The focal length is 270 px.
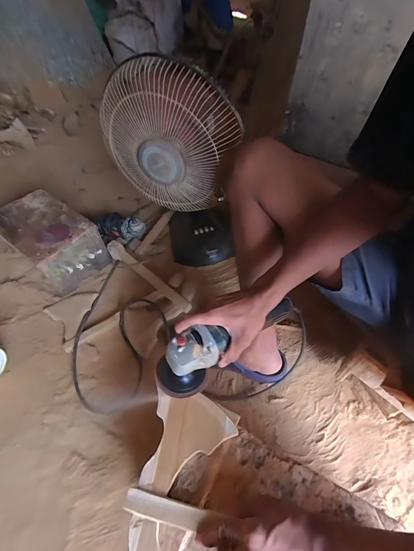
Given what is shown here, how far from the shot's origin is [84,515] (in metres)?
0.51

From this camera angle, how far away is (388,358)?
1.579ft

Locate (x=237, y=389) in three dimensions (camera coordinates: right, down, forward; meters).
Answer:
(0.072, 0.274, 0.646)

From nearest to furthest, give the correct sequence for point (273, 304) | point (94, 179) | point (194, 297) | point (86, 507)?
point (273, 304) < point (86, 507) < point (194, 297) < point (94, 179)

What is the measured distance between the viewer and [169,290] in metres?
0.77

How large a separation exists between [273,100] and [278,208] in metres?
0.80

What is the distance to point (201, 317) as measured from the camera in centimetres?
43.1

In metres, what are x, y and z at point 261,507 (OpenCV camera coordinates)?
(0.069, 0.293, 0.340)

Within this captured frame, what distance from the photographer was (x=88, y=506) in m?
0.52

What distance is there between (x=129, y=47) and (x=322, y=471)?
202.1cm

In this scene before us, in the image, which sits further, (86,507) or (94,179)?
(94,179)

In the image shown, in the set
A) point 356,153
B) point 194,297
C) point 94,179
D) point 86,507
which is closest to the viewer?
point 356,153

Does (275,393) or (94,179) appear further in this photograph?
(94,179)

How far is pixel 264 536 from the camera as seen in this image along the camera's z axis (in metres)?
0.30

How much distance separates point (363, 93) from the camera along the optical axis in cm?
49.2

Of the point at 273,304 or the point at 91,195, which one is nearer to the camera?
the point at 273,304

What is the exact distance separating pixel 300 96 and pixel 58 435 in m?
0.90

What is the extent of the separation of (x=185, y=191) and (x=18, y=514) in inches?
29.25

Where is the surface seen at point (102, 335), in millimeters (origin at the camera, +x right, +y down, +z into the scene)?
(-285, 164, 734)

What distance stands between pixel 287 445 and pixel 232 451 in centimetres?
20.2

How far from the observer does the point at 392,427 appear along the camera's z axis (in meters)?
0.57

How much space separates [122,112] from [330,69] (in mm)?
414

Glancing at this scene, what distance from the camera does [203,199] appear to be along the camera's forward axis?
0.68m
